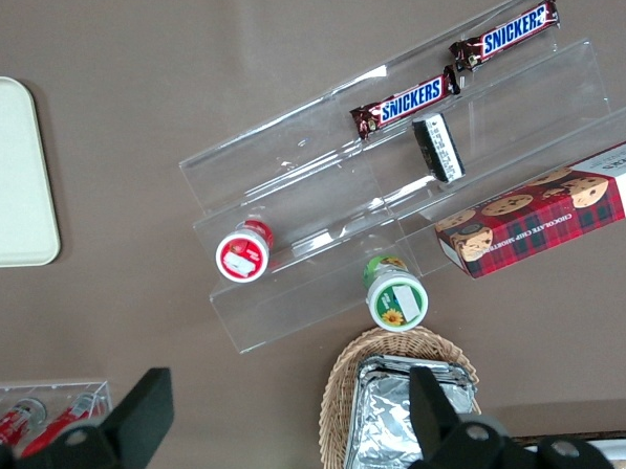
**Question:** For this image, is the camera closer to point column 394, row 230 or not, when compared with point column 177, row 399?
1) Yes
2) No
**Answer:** 1

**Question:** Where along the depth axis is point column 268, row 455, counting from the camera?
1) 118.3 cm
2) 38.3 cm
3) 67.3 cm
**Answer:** 3

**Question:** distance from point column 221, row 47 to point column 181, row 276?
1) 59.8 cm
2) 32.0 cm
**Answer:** 2

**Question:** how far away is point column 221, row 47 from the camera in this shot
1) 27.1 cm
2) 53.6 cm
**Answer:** 2

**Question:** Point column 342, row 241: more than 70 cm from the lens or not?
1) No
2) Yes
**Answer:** 1

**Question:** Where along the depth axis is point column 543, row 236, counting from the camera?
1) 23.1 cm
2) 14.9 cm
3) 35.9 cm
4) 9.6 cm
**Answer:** 3

